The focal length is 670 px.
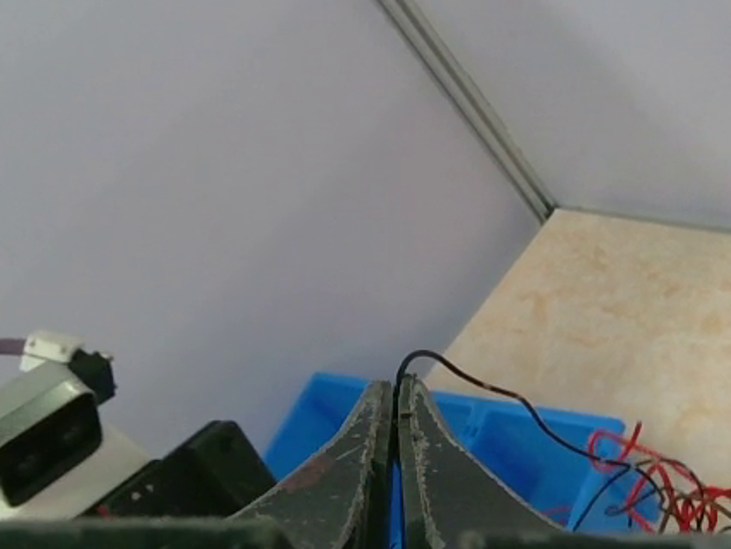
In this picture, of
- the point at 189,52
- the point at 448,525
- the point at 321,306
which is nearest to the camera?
the point at 448,525

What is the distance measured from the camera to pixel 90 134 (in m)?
0.727

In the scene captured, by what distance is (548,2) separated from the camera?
677 mm

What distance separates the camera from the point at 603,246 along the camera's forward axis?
0.859 metres

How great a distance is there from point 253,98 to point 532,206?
1.470 ft

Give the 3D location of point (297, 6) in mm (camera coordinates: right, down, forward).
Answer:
(-78, -313, 801)

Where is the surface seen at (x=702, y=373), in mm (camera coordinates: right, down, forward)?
(335, 98, 641)

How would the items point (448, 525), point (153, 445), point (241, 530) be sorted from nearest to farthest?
point (241, 530), point (448, 525), point (153, 445)

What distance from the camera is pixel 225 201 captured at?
805 millimetres

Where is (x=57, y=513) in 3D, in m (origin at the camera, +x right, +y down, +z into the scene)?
(-0.124, 0.097, 0.276)

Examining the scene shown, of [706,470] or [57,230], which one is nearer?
[706,470]

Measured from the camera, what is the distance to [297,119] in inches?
32.53

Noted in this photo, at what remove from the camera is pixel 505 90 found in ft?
2.819

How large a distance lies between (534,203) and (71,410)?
84.4 cm

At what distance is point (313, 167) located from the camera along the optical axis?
0.847 metres

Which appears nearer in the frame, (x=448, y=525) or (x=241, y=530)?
(x=241, y=530)

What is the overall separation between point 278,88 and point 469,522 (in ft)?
2.575

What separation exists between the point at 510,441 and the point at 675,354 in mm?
198

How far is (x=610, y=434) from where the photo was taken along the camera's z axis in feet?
1.752

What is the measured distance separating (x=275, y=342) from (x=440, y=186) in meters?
0.311

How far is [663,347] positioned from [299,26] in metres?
0.551

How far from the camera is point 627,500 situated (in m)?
0.553

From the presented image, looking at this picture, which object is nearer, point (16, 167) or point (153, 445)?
point (16, 167)
